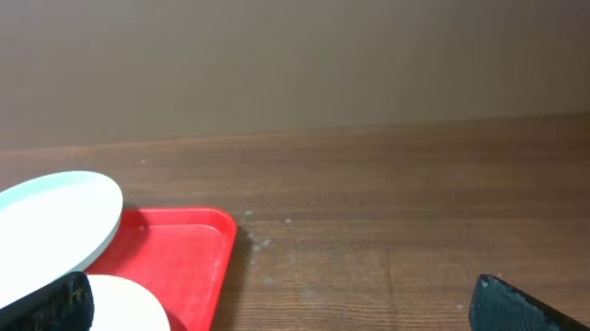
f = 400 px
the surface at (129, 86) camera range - 584 mm
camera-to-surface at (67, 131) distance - 624 mm
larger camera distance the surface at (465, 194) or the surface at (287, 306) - the surface at (465, 194)
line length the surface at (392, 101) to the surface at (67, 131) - 519 mm
